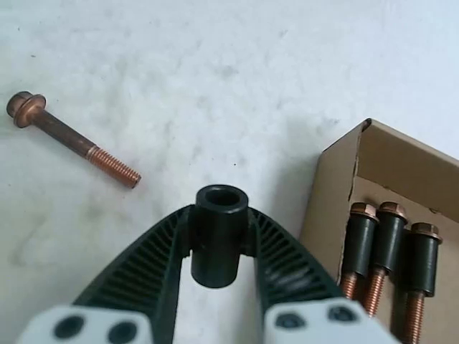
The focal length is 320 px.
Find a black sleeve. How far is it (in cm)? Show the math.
Location: (217, 251)
Endpoints: (216, 288), (220, 185)
Size in pixels = sqrt((220 - 216)^2 + (288 - 185)^2) = 103 px
Real size ≈ 4.3 cm
Depth = focal length * real size / size in pixels = 320 * 4.3 / 103 = 13.4 cm
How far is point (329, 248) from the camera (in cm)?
17.0
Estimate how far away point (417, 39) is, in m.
0.331
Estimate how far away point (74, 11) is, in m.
0.225
